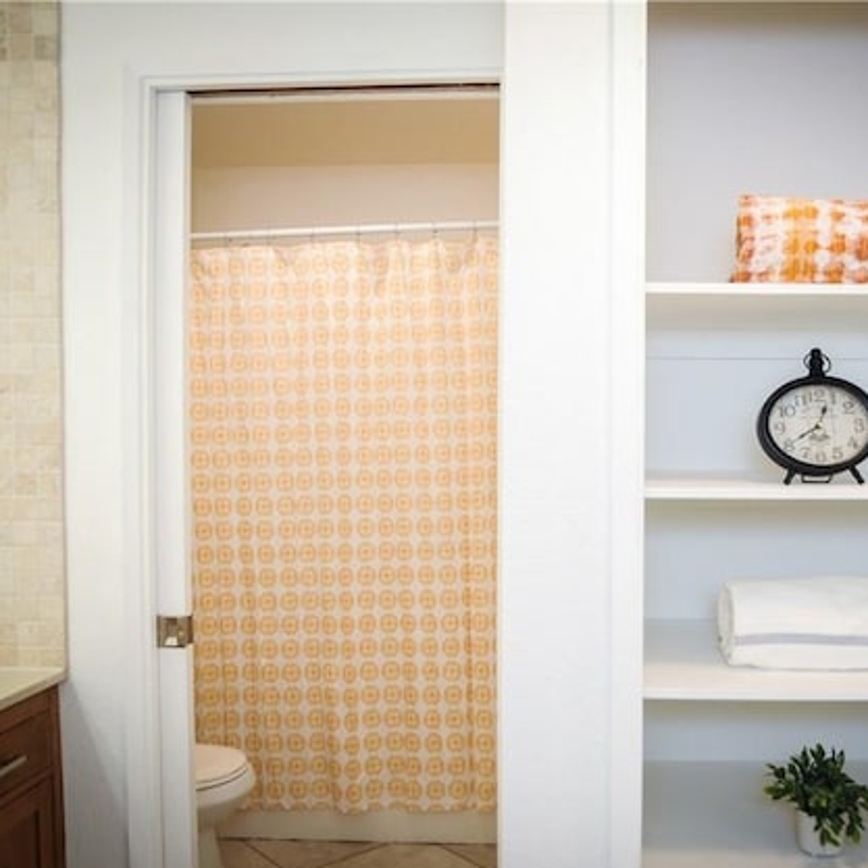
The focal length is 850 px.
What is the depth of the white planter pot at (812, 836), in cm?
160.7
